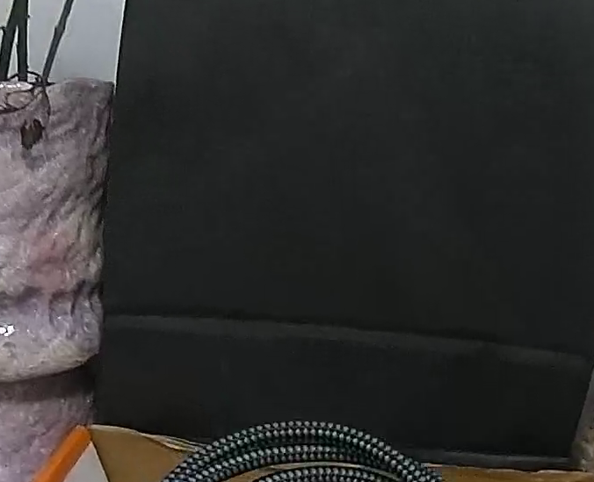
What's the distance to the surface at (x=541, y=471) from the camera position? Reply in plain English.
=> In camera coordinates, the surface at (x=541, y=471) has a depth of 0.318 metres.
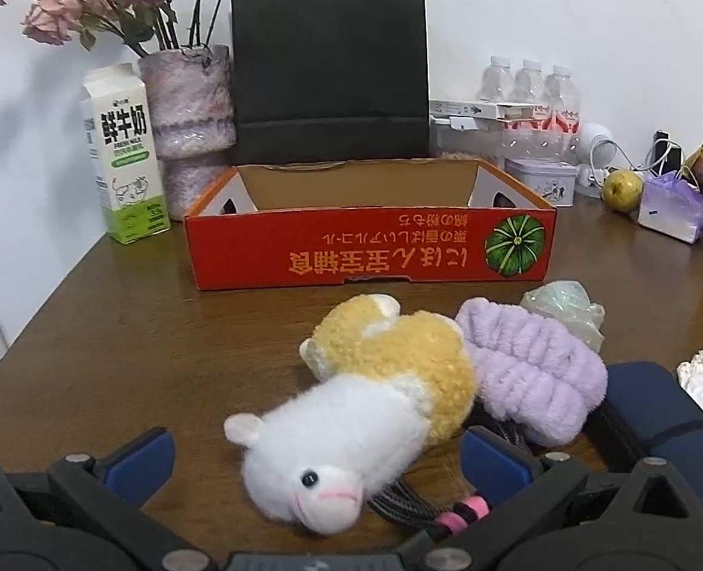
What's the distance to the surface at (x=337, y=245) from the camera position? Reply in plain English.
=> In camera coordinates, the surface at (x=337, y=245) has a depth of 0.373 metres.
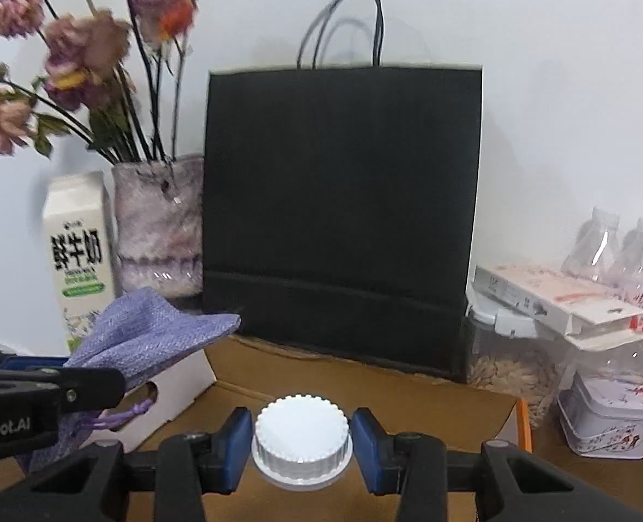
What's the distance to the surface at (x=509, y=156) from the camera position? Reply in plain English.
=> In camera coordinates, the surface at (x=509, y=156) has a depth of 0.393 metres.
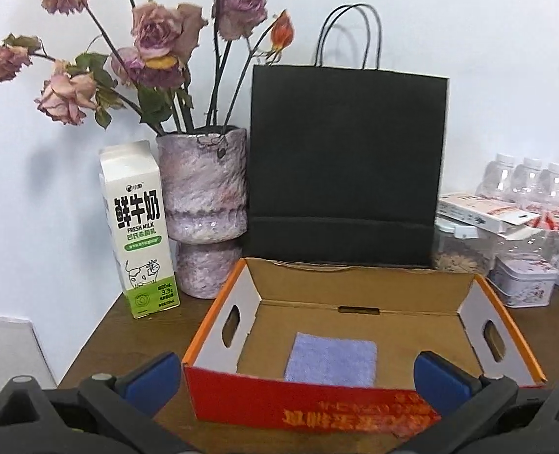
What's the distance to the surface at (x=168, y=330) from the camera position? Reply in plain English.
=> In camera coordinates, the surface at (x=168, y=330) has a depth of 0.452 metres.
